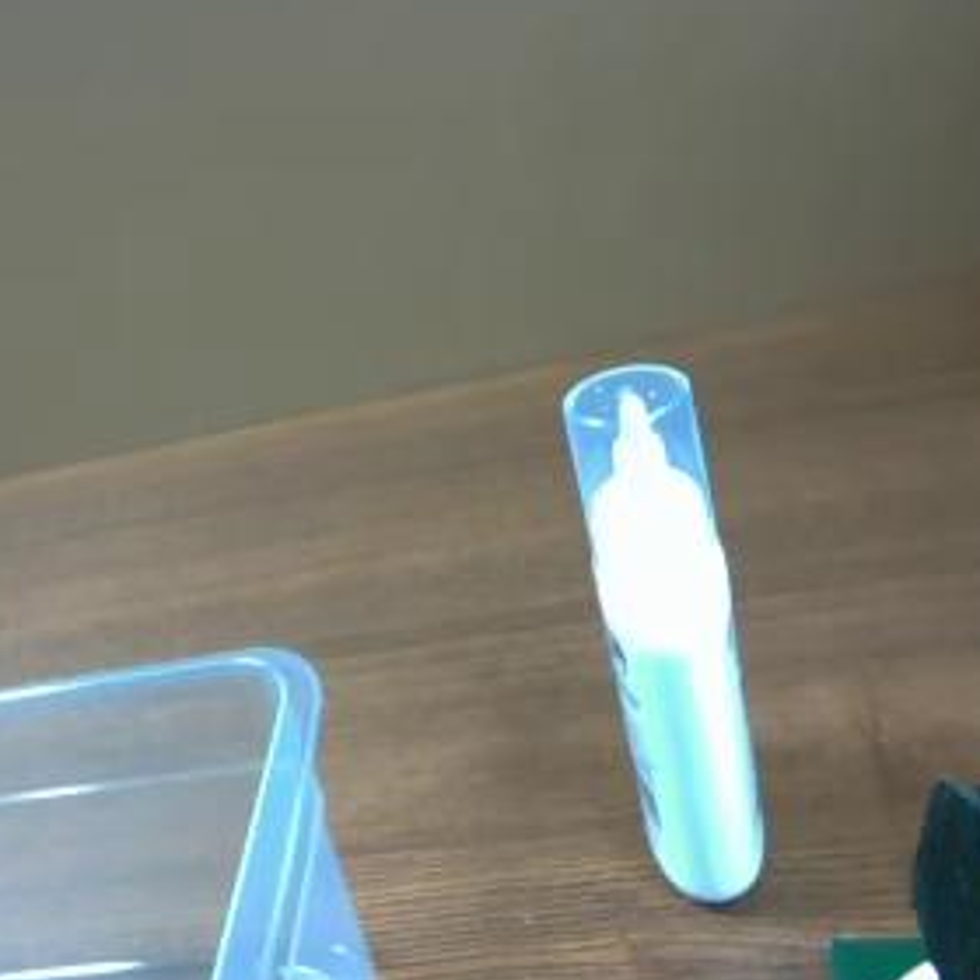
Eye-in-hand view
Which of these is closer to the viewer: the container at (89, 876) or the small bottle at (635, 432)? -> The small bottle.
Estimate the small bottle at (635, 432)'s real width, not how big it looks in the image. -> About 2.8 centimeters.
